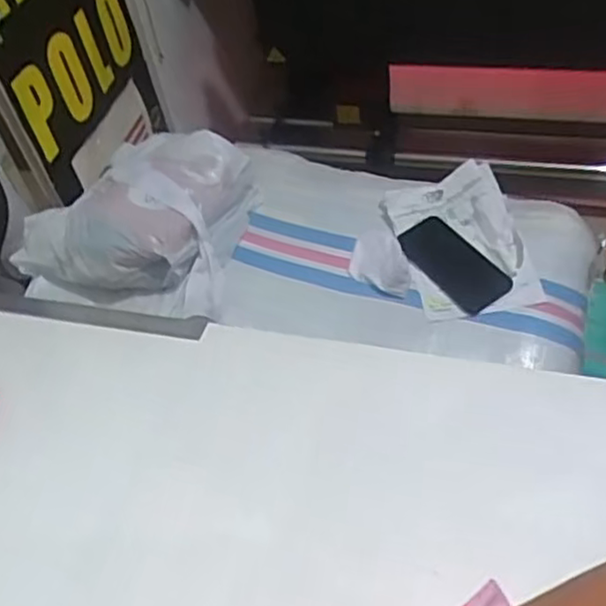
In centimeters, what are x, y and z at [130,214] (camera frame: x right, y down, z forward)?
(-24.1, -12.3, 95.7)

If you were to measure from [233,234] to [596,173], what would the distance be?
4.207ft

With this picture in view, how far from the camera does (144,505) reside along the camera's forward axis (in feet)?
2.267

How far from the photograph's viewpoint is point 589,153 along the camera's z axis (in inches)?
72.84

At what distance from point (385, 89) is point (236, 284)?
1211 mm

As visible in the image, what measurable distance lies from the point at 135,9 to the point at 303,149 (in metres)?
0.647

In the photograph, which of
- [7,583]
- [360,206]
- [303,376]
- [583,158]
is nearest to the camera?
[7,583]

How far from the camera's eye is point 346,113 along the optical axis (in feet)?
6.589

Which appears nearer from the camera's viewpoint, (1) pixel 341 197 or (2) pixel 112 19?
(1) pixel 341 197

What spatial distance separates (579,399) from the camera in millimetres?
688

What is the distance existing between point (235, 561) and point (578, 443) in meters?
0.355

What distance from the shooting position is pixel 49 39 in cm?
162.2

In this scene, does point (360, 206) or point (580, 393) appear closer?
point (580, 393)

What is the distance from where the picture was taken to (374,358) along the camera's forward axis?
0.762 meters

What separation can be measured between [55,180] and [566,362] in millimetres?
1299

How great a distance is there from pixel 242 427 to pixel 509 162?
4.705ft

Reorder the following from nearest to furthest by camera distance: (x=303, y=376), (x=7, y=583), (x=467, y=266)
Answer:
1. (x=7, y=583)
2. (x=303, y=376)
3. (x=467, y=266)

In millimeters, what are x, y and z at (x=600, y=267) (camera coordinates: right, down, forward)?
(497, -59, 1126)

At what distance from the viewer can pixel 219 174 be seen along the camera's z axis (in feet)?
3.294

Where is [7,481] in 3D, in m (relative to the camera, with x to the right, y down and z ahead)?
(-0.323, 0.195, 0.756)

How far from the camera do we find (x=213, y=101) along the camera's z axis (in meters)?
2.447

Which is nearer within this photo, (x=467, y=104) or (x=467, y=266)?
(x=467, y=266)

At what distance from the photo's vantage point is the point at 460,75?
1.767 meters
